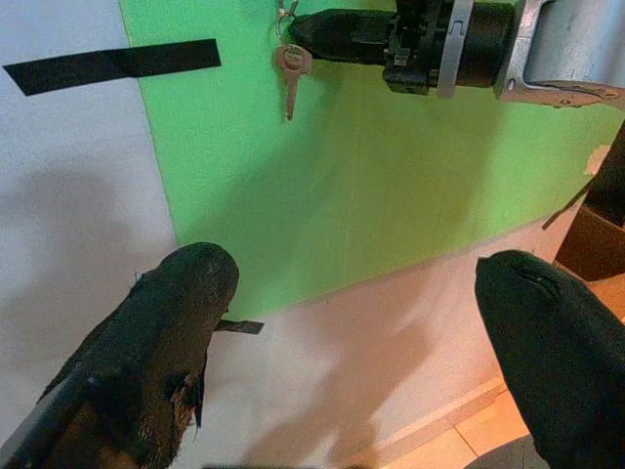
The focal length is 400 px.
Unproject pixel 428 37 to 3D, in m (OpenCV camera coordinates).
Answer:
(0.063, -0.113, 0.217)

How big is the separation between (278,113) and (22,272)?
215 mm

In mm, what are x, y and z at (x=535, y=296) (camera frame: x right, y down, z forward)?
(45, 11, 79)

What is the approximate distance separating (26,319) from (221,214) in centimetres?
16.4

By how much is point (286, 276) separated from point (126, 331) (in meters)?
0.333

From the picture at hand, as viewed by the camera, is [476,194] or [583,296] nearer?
[583,296]

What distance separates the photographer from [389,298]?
0.507 m

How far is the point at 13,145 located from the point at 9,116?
17 mm

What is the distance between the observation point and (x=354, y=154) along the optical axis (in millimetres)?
352

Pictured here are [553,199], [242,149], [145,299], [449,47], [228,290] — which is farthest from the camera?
[553,199]

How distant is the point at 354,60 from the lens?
25.3 centimetres

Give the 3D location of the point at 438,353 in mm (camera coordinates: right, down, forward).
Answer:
(215, 197, 685)

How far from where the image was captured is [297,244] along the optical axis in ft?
1.247

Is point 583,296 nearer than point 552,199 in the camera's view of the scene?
Yes

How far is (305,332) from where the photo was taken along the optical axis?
18.27 inches

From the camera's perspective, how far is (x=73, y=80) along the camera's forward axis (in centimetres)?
23.0

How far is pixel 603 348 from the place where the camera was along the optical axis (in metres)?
0.065

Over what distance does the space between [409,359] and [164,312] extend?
0.624 m

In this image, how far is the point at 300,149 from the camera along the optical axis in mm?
324

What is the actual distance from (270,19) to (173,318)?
24.8 cm

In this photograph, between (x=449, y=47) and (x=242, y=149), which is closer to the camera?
(x=449, y=47)

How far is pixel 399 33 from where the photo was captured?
224 mm

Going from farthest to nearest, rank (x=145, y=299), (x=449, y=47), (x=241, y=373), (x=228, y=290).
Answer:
(x=241, y=373), (x=449, y=47), (x=228, y=290), (x=145, y=299)
